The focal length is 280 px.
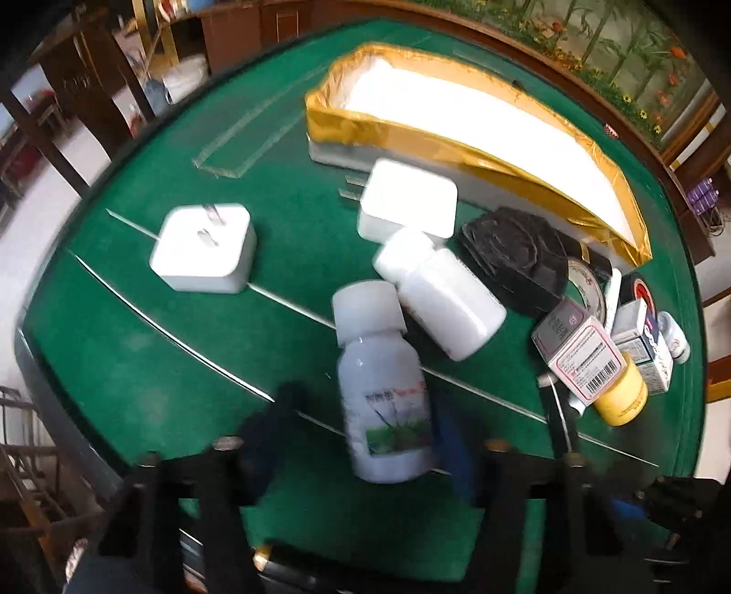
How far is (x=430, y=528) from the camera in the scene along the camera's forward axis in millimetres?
111

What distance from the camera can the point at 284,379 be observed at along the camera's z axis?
0.423 feet

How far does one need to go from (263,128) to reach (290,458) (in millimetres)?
238

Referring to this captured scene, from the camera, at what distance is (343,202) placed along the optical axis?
0.165m

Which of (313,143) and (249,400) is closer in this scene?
(249,400)

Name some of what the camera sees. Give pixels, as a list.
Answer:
- painted bamboo-and-flower panel [607, 50]

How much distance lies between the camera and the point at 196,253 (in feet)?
0.381

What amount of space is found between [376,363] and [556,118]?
1.128ft

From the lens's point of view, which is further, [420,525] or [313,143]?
[313,143]

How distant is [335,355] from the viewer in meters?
0.135

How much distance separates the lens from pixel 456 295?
115 mm

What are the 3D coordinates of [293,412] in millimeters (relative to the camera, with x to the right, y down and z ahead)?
(-26, 37, 100)

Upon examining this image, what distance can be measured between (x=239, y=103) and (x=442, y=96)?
0.681ft

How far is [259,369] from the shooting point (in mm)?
129

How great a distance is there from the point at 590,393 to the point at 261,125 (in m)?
0.298

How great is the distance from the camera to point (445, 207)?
5.63 inches

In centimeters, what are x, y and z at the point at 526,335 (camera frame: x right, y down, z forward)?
(10.0, 1.3, 15.0)

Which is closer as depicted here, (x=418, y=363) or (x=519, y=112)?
(x=418, y=363)
